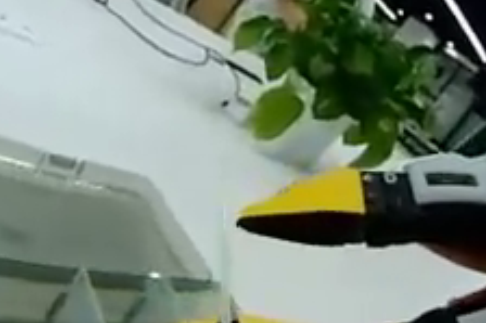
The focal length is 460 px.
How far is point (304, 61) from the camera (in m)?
0.700
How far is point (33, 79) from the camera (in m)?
0.451
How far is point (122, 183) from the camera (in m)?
0.352
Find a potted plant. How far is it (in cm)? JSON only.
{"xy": [346, 74], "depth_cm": 68.5}
